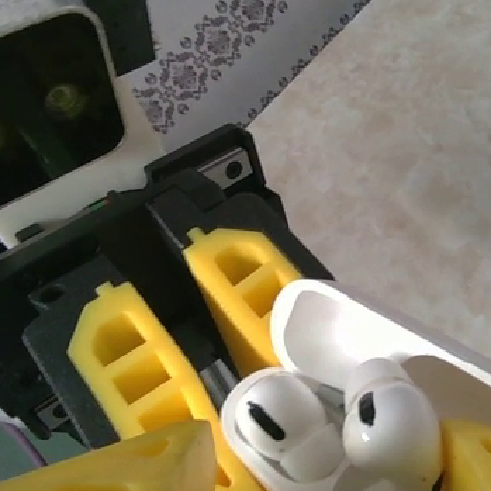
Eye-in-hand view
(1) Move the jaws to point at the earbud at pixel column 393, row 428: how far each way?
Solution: 0.9 centimeters to the right and 1.4 centimeters up
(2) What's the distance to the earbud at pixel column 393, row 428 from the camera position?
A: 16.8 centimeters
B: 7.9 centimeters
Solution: B
